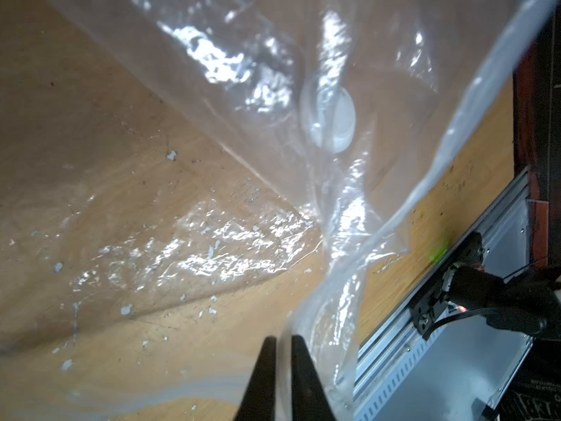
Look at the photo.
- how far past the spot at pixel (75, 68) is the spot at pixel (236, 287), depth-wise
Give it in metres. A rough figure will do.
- 0.08 m
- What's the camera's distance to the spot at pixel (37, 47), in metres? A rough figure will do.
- 0.13 m
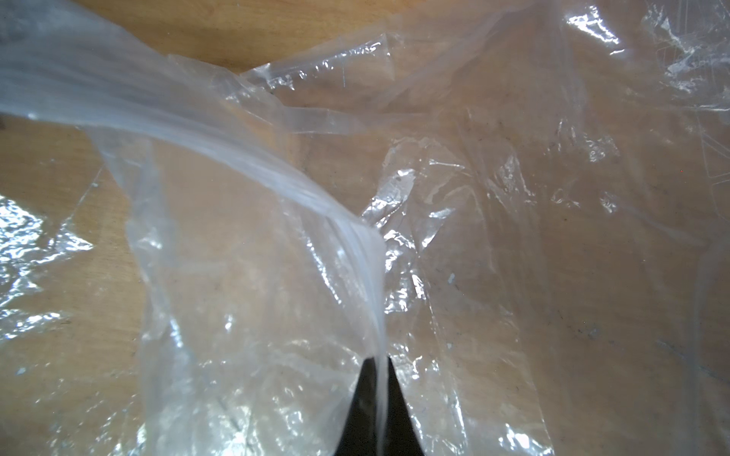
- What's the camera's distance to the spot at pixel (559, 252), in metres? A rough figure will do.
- 0.20 m
